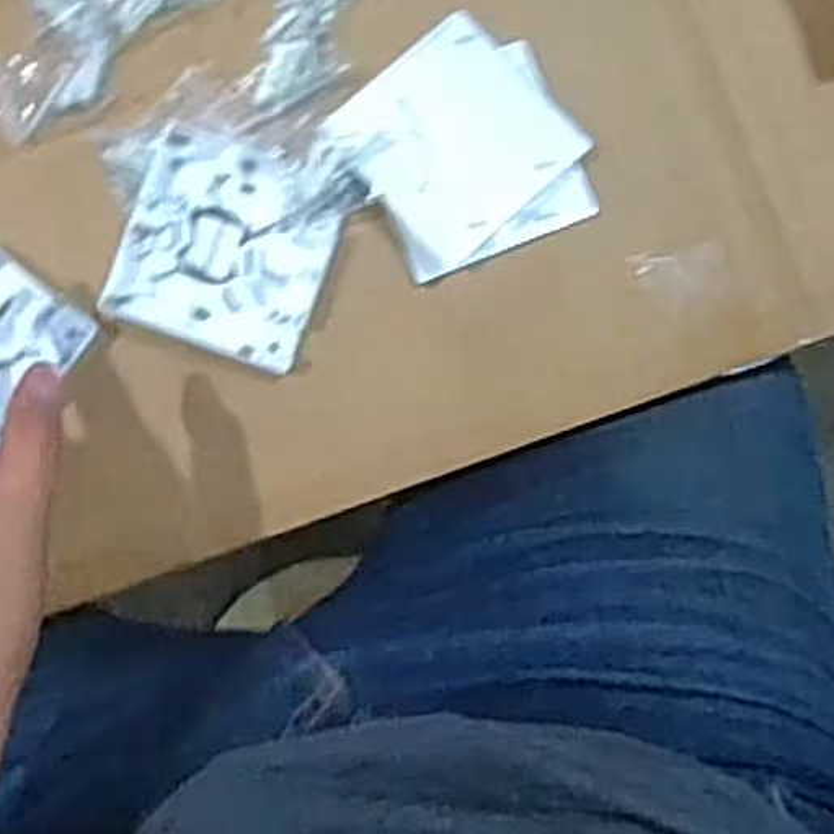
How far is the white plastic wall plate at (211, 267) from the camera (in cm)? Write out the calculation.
Edges: (258, 142), (190, 348)
True span: about 9.5 cm
Span in pixels = sqrt((258 - 190)^2 + (348 - 142)^2) = 217 px
Focal length: about 1140 px
Distance from the camera = focal length * true span / span in pixels = 1140 * 9.5 / 217 = 49.9 cm
